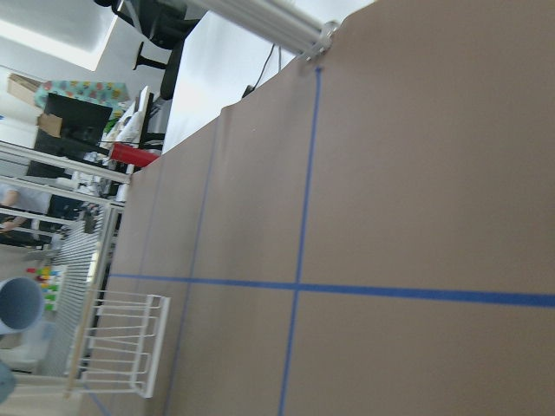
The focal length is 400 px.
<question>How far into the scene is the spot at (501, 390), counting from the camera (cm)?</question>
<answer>About 33 cm</answer>
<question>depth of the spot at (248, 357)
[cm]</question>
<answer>About 64 cm</answer>
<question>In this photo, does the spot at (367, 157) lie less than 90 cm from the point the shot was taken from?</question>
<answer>Yes</answer>
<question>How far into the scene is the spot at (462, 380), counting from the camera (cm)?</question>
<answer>About 35 cm</answer>
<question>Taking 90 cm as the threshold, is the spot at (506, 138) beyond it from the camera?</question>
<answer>No</answer>
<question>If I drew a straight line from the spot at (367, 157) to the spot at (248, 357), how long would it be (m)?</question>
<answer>About 0.37 m</answer>
